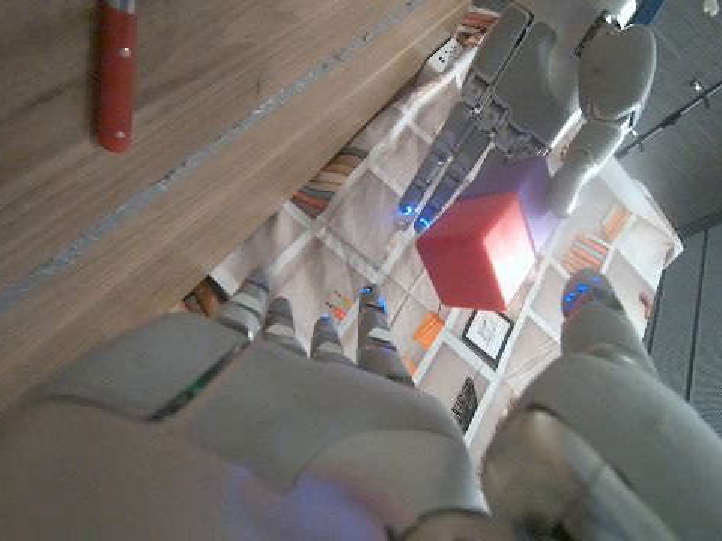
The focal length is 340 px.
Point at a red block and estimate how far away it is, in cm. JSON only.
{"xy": [474, 248], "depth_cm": 15.2}
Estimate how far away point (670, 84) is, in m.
1.50
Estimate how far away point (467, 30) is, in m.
0.84
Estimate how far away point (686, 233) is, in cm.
185.1
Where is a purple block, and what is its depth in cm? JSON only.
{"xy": [521, 178], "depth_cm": 17.9}
